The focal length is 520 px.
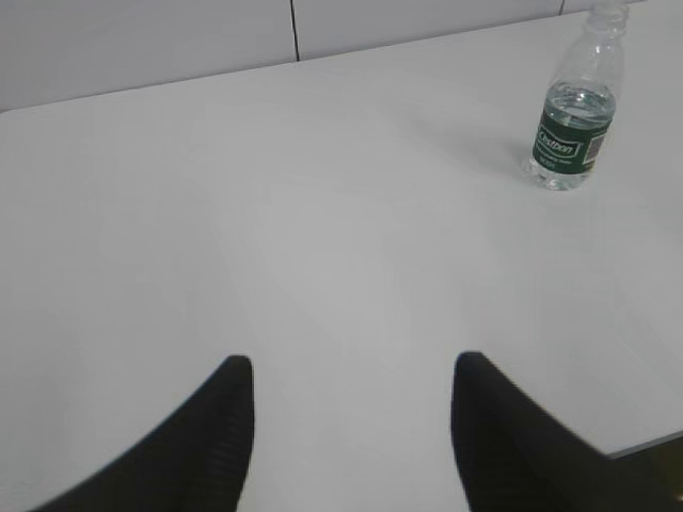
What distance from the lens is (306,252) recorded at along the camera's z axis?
48.2 centimetres

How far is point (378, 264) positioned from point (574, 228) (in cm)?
18.6

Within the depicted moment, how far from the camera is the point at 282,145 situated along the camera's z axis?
589 millimetres

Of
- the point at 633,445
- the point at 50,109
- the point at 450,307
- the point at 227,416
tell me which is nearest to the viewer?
the point at 227,416

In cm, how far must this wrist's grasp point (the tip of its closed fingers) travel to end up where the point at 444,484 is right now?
26.3

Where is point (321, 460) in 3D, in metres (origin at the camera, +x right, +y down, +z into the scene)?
(-0.013, 0.150, 0.356)

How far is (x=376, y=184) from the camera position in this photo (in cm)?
54.1

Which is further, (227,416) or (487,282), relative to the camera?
(487,282)

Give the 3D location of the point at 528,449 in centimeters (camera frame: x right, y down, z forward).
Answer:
(2.8, 3.2, 8.0)

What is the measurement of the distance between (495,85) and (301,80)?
24.4 cm

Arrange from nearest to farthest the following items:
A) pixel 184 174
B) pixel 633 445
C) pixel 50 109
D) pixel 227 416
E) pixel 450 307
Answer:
pixel 227 416 < pixel 633 445 < pixel 450 307 < pixel 184 174 < pixel 50 109

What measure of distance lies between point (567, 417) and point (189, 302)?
1.003ft

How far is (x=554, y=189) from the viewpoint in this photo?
522 millimetres

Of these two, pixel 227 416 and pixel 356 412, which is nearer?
pixel 227 416

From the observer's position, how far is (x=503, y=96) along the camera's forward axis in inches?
25.06

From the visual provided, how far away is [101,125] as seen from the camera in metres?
0.629

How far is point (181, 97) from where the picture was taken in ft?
2.181

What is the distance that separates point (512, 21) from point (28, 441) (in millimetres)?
759

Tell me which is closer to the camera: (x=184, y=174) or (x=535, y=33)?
(x=184, y=174)

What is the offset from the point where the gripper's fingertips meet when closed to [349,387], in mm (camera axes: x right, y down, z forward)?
(4, 76, 270)

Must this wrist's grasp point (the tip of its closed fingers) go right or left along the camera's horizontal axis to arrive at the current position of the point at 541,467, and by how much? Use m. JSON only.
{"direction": "right", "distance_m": 0.026}

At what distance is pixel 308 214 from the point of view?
514 mm

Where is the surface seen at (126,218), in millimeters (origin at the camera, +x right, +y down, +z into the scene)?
(-212, -20, 521)

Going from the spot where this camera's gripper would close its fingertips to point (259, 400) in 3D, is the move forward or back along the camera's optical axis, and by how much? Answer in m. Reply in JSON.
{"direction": "forward", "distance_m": 0.266}

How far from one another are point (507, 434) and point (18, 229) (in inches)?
21.66

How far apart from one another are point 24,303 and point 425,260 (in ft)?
1.149

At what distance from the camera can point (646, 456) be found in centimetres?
35.2
